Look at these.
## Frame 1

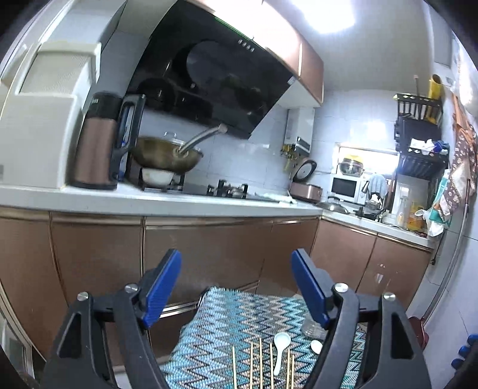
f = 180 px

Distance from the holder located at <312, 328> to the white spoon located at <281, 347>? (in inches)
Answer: 4.6
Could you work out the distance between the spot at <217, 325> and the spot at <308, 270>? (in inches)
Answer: 19.7
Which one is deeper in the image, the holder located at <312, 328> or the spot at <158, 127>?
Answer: spot at <158, 127>
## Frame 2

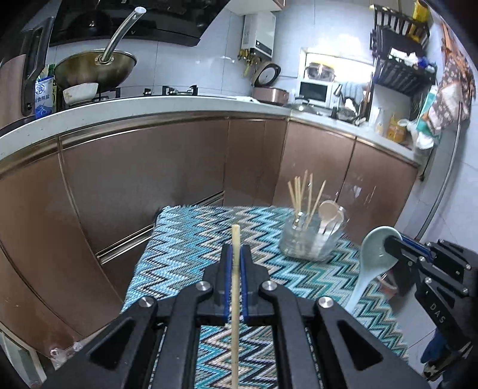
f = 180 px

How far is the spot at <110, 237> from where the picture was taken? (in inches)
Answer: 16.5
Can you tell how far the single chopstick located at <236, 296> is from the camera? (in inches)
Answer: 4.4
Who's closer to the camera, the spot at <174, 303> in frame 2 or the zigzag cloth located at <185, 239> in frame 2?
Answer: spot at <174, 303> in frame 2
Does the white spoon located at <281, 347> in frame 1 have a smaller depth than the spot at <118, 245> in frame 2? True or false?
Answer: true
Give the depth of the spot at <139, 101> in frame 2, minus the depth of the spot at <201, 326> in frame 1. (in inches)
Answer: -3.8
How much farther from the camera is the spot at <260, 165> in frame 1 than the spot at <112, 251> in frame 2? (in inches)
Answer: 42.7
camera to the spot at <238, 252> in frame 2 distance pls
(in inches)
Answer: 4.7
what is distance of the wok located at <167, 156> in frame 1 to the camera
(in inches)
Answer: 23.6
